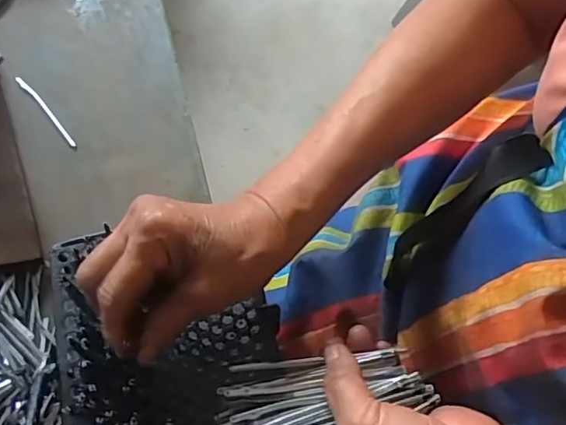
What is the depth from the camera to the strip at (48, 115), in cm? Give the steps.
Opposite edges: (16, 76), (76, 148)
True span across the line of sight ≈ 9.4 cm
Span in the image = √((76 − 16)² + (148 − 76)²) = 94 px
Focal length ≈ 550 px
Depth = focal length × true span ÷ span in the image = 550 × 9.4 ÷ 94 = 55.0 cm
